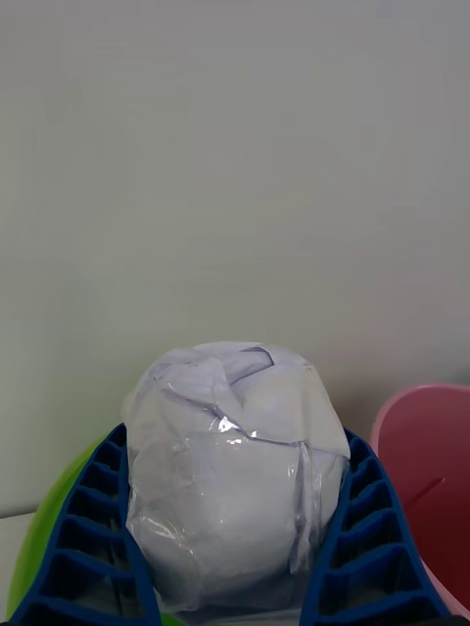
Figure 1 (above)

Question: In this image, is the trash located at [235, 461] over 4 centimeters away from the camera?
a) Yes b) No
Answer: a) Yes

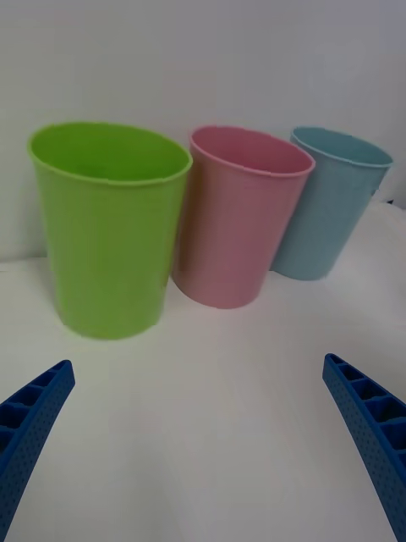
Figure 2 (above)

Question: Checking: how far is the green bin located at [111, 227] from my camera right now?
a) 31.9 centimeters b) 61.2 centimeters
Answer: a) 31.9 centimeters

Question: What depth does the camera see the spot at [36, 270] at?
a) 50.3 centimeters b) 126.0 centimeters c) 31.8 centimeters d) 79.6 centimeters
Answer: a) 50.3 centimeters

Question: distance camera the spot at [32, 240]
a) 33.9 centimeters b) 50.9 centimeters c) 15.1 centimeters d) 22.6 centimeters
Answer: b) 50.9 centimeters

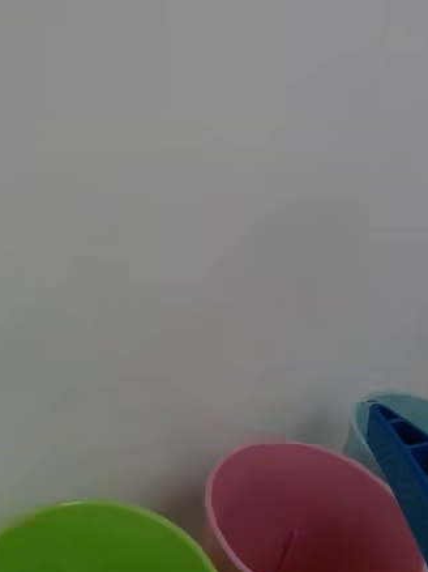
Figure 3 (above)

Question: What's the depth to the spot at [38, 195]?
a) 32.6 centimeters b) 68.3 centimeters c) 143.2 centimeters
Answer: a) 32.6 centimeters

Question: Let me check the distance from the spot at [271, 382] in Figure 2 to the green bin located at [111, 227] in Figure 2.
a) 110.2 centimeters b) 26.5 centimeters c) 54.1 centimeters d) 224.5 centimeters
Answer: b) 26.5 centimeters

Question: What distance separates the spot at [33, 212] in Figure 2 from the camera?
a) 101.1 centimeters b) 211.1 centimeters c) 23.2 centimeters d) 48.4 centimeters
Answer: d) 48.4 centimeters

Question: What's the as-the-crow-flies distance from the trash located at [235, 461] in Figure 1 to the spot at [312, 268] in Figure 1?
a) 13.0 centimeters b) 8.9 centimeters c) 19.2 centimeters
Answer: c) 19.2 centimeters

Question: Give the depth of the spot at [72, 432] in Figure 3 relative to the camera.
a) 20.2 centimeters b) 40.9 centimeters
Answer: b) 40.9 centimeters

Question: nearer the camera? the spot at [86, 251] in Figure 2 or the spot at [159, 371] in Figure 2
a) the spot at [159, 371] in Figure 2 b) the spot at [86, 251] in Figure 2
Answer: b) the spot at [86, 251] in Figure 2

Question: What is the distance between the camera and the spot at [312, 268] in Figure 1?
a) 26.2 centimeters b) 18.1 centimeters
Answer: a) 26.2 centimeters

